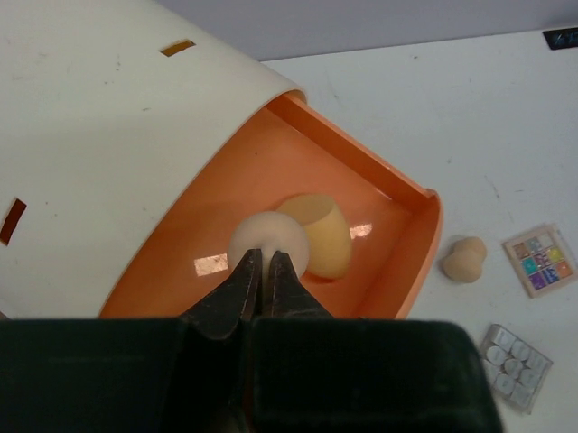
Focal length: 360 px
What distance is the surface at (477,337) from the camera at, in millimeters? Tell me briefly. 396 mm, roughly.
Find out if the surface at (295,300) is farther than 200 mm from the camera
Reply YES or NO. NO
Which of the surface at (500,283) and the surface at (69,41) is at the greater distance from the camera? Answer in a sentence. The farther one is the surface at (500,283).
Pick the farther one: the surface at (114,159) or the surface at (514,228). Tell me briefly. The surface at (514,228), I'd say.
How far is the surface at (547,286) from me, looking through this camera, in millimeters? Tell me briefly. Close to 413 mm.
